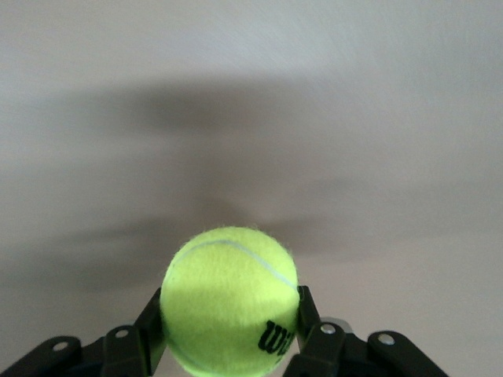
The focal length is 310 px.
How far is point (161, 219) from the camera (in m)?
0.22
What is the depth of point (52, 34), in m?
0.18
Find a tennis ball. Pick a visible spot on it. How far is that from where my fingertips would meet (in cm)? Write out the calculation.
Where the fingertips would meet: pixel (233, 300), depth: about 16.4 cm
Tennis ball: pixel (229, 294), depth: about 12.6 cm
Forward = object depth - fingertip depth = 12.6 - 16.4 = -3.8 cm
Right of the fingertips: about 0.1 cm
Down from the fingertips: about -1.6 cm
Total distance = sqrt(forward^2 + right^2 + down^2) = sqrt((-3.8)^2 + 0.1^2 + (-1.6)^2) = 4.1 cm
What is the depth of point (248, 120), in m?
0.20
